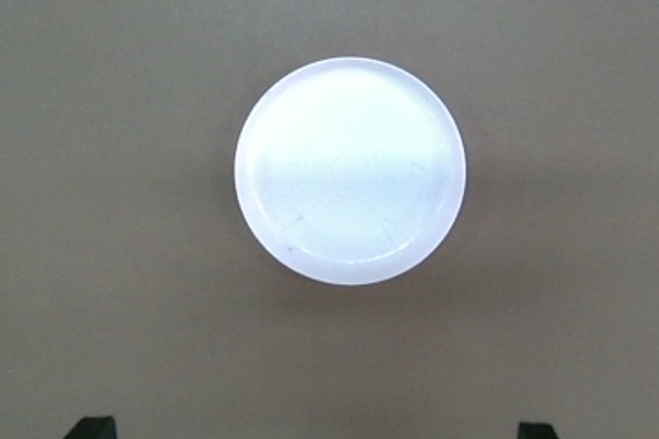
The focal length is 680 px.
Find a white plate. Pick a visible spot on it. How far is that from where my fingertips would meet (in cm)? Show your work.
Where the fingertips would meet: pixel (323, 438), depth ≈ 16.4 cm
White plate: pixel (350, 157), depth ≈ 54.8 cm
Forward = object depth - fingertip depth = 54.8 - 16.4 = 38.4 cm
Right of the fingertips ≈ -0.4 cm
Down from the fingertips ≈ -8.7 cm
Total distance = √(forward² + right² + down²) = √(38.4² + (-0.4)² + (-8.7)²) = 39.4 cm
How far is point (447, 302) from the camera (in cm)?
58.0
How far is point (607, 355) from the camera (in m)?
0.590
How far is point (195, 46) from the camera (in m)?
0.539
